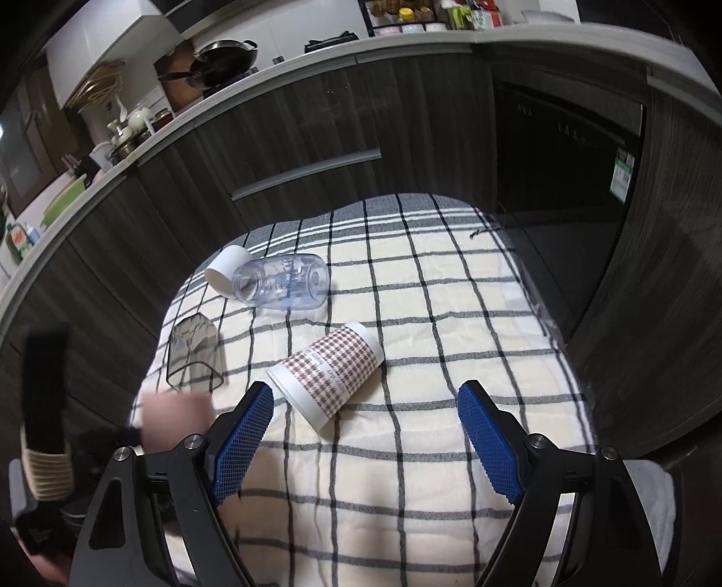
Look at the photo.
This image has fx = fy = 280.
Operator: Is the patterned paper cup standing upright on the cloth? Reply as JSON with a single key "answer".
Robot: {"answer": "no"}
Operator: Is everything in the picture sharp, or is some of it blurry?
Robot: Blurry at the lower left
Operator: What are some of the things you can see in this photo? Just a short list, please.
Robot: cups, checked cloth, dark cabinets, countertop, pan, gripper jaws
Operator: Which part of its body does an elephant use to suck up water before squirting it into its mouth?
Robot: An elephant uses its trunk to suck up water.
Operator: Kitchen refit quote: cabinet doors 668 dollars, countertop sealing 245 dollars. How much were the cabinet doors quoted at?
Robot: 668 dollars
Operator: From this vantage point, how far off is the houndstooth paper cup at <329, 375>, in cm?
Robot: 22.1 cm.
